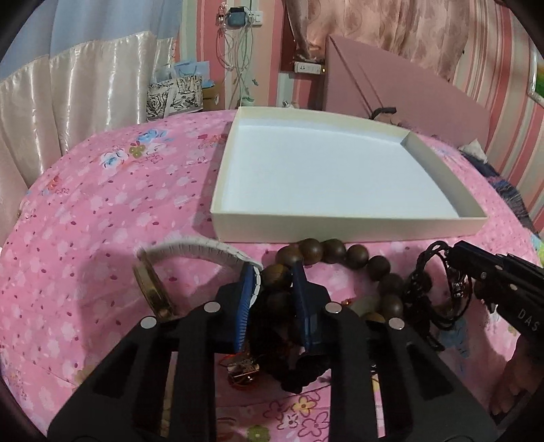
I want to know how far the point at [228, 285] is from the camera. 3.7 inches
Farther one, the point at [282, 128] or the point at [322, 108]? The point at [322, 108]
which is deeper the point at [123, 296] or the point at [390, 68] The point at [390, 68]
